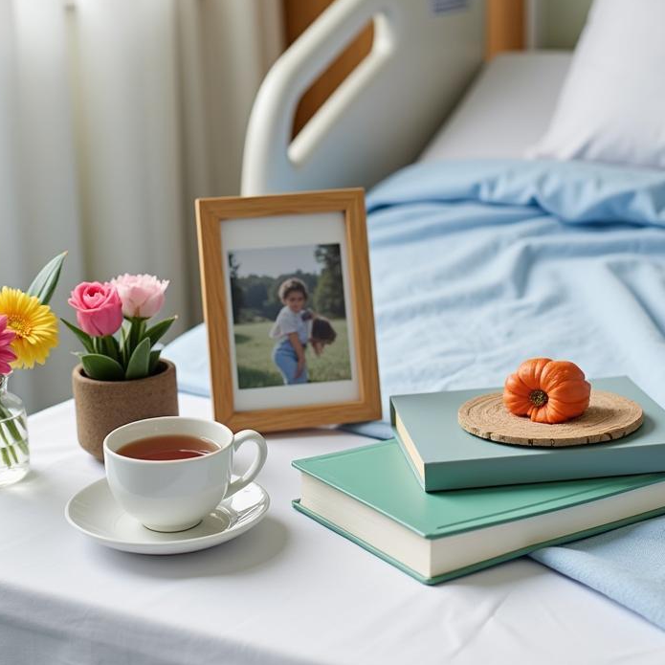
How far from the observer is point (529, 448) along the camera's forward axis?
35.9 inches

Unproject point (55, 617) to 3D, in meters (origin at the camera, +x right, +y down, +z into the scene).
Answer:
(-0.19, 0.20, 0.85)

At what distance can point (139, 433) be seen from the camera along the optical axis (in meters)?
0.94

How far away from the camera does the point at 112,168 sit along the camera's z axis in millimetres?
2183

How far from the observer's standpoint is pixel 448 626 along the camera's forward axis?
778 mm

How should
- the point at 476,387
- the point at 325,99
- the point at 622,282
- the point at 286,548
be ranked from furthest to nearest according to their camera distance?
the point at 325,99, the point at 622,282, the point at 476,387, the point at 286,548

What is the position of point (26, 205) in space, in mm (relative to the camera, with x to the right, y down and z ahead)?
(-504, -210, 2036)

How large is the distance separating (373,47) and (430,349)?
51.3 inches

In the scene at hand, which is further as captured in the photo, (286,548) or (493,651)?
(286,548)

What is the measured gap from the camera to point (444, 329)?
1.37 metres

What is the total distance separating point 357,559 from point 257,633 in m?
0.12

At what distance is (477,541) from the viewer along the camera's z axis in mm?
841

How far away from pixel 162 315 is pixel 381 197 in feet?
2.15

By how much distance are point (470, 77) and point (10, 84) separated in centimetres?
92

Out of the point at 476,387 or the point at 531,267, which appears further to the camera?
the point at 531,267

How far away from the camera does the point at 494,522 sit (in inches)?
33.1

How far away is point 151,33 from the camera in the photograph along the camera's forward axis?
227 cm

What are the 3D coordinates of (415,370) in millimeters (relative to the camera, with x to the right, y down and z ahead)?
(84, 38, 1238)

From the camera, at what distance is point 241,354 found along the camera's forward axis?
110cm

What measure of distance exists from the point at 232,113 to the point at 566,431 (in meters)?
1.76

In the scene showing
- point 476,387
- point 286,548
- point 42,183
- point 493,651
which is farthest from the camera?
point 42,183

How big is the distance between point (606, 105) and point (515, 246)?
1.43 ft

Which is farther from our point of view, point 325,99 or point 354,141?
point 325,99
